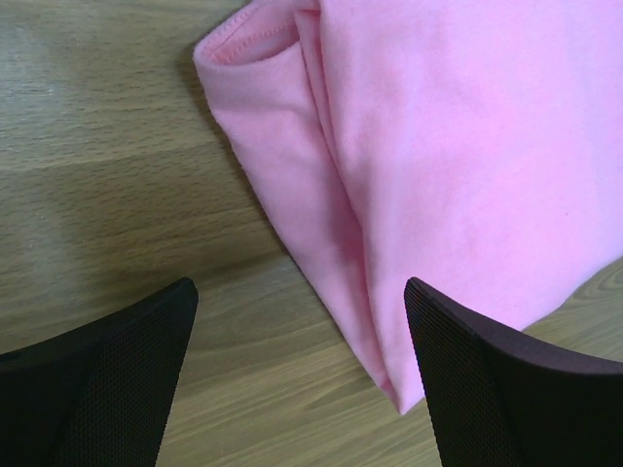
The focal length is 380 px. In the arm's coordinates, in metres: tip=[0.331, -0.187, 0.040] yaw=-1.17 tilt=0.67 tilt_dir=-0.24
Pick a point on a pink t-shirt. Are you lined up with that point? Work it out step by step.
Pink t-shirt: pixel (431, 140)
Where the gripper would land if lowered straight down: (276, 263)
Gap right in the picture: about 0.055 m
Gap up in the picture: about 0.054 m
Picture right, in the arm's axes = (cos(yaw), sin(yaw)) = (cos(-1.17), sin(-1.17)) = (0.390, -0.921)
Picture up, in the arm's axes = (-sin(yaw), cos(yaw)) = (0.921, 0.390)
Move = gap right * picture right + gap up * picture up = 0.055 * (0.390, -0.921) + 0.054 * (0.921, 0.390) = (0.071, -0.030) m
Goal = tip + move = (0.331, -0.187) + (0.071, -0.030) = (0.402, -0.217) m
Length of the move = sqrt(0.071^2 + (-0.030)^2) = 0.077 m
Lined up (within 0.02 m)? 0.077 >= 0.02, so no
